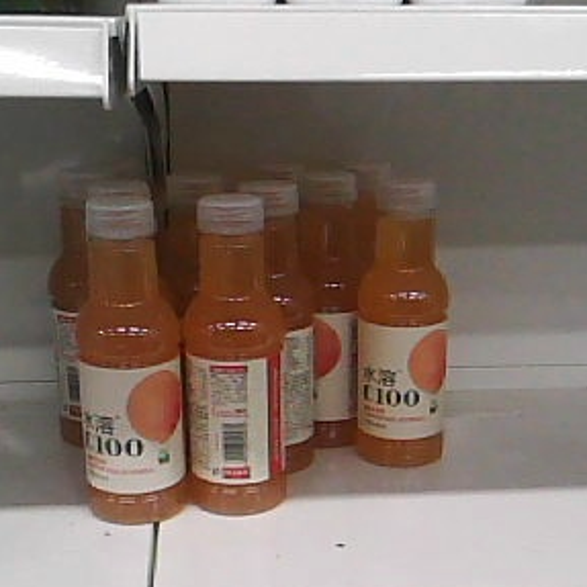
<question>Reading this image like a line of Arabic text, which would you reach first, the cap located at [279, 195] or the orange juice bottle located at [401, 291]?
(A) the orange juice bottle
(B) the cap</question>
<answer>(A) the orange juice bottle</answer>
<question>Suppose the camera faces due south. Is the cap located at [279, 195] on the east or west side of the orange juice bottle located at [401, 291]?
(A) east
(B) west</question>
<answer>(A) east</answer>
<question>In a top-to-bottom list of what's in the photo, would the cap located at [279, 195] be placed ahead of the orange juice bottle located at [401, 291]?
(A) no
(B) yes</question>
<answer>(B) yes</answer>
